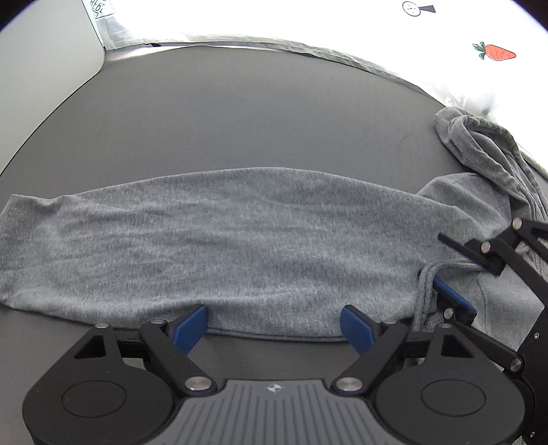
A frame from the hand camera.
Guess how far the surface at (163, 85) is from the lens.
(A) 0.27 metres (B) 0.78 metres (C) 1.32 metres (D) 0.46 metres
Answer: (A)
Guess how far the desk seen at (240, 120) is from the lens.
(A) 0.16 metres (B) 0.24 metres
Answer: (B)
Guess how far the surface at (338, 104) is from the lens.
(A) 0.26 metres (B) 0.12 metres
Answer: (A)
